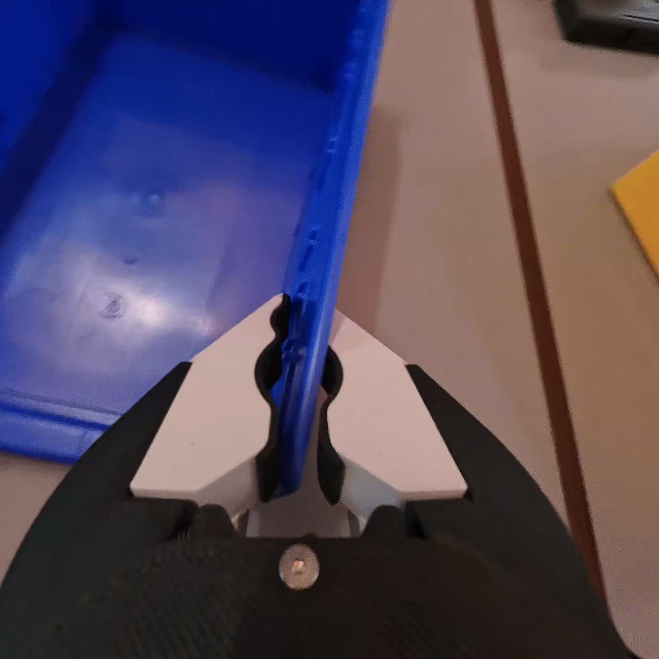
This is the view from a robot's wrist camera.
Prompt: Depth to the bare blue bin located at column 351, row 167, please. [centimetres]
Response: 12.0 cm

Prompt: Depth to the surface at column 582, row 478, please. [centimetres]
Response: 22.6 cm

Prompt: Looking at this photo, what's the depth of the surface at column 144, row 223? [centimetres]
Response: 20.2 cm

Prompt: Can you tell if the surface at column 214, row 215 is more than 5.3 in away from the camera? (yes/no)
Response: yes

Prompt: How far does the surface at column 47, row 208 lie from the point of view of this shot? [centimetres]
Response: 19.0 cm

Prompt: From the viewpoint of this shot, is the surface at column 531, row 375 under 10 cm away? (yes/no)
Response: no

